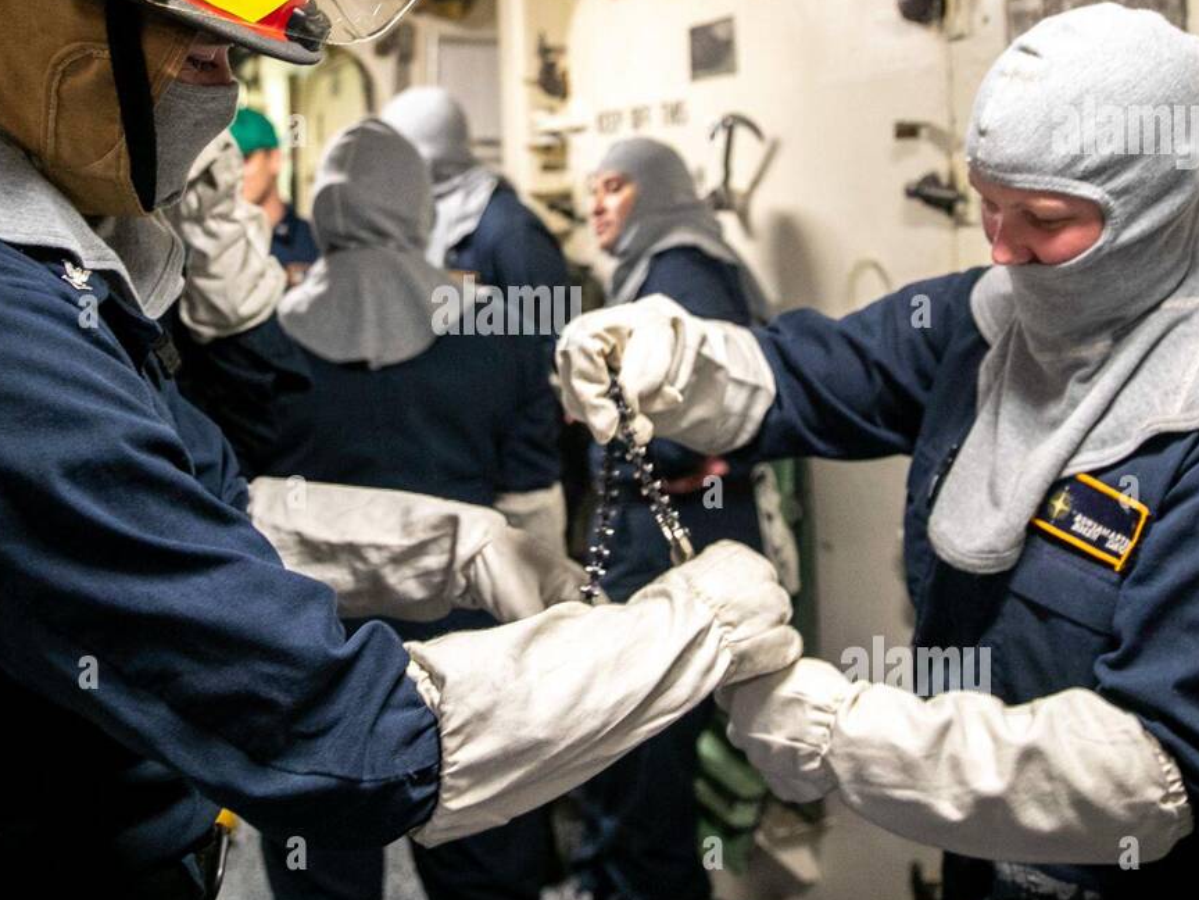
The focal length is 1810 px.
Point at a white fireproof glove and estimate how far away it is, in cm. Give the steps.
Position in the image: (967, 764)
Endpoints: (733, 721), (1187, 807)
Span in the image = sqrt((1187 - 733)^2 + (807 - 721)^2) = 462 px
True span ≈ 29.1 cm
Depth = focal length * true span / span in the image = 1810 * 29.1 / 462 = 114.0 cm
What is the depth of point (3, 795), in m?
1.030
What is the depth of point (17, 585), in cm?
91.1
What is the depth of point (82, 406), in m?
0.921
